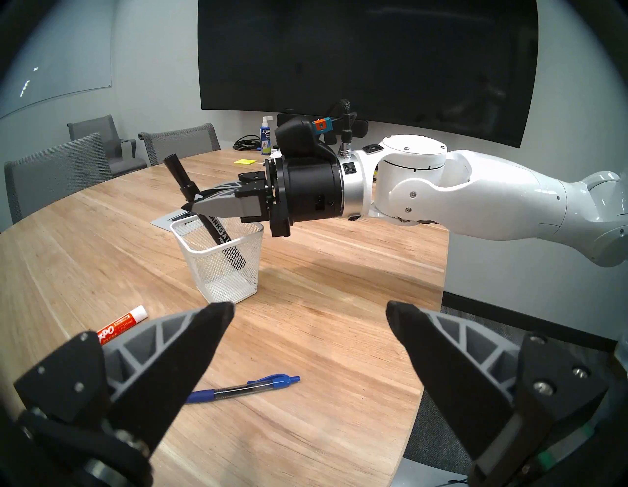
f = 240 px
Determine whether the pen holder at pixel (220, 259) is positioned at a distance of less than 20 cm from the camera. No.
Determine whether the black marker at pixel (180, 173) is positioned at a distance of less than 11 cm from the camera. No.
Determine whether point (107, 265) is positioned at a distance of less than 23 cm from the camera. No.
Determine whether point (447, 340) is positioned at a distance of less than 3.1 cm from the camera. No.
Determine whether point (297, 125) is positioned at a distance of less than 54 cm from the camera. Yes.
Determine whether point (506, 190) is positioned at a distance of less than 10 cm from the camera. No.
